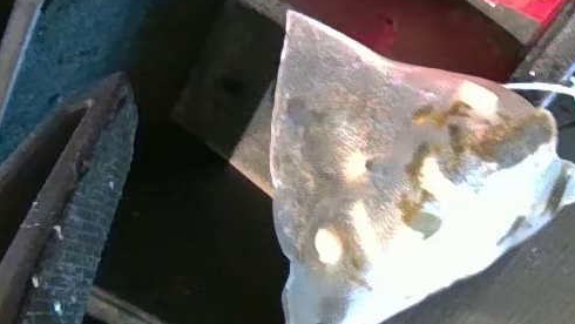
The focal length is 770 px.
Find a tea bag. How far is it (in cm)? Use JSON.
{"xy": [420, 171], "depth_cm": 10.1}
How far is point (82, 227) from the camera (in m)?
0.102
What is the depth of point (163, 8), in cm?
16.9
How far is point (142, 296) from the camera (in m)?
0.164
